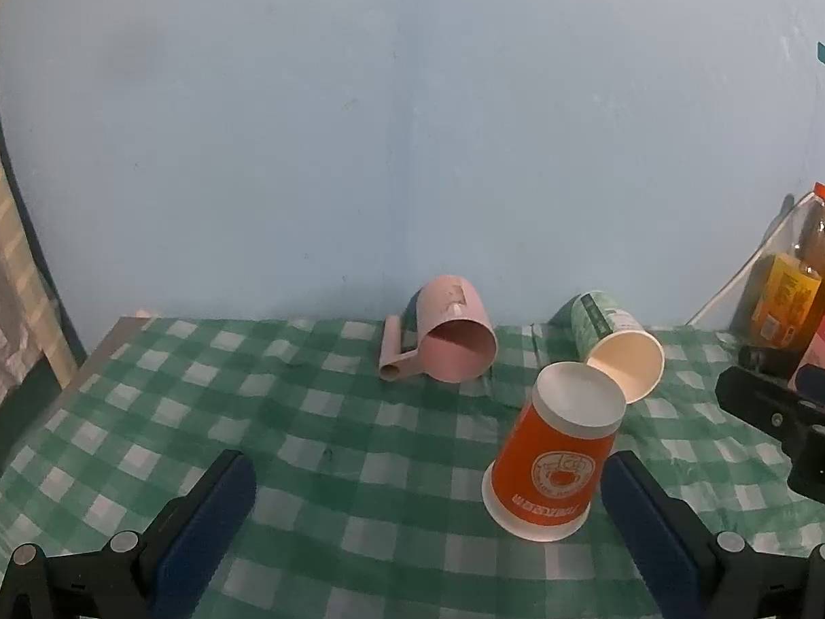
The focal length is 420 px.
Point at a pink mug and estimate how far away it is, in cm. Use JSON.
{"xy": [457, 343], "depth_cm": 41.9}
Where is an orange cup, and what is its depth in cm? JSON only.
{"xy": [539, 484], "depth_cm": 24.5}
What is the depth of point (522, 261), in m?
0.461
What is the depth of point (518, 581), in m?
0.239
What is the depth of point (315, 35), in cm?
31.3
